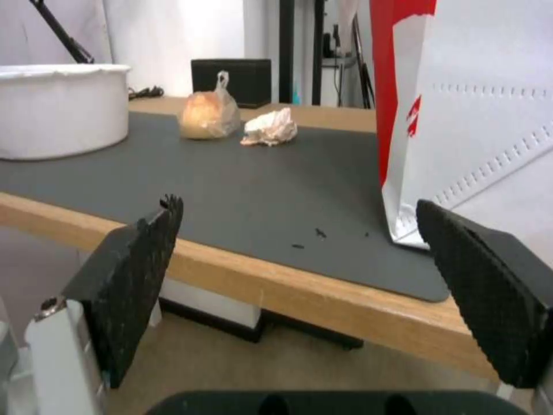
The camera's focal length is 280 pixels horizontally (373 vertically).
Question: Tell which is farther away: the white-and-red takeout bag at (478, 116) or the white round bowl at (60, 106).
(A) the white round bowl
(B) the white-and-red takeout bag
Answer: A

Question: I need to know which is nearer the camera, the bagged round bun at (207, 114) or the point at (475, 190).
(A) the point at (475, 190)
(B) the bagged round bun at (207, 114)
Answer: A

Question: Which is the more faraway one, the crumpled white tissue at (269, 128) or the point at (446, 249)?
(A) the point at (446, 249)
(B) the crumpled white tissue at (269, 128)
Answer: B

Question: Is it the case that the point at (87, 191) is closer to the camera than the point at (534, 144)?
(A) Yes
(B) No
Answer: B

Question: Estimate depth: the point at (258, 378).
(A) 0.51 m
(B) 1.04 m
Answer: B

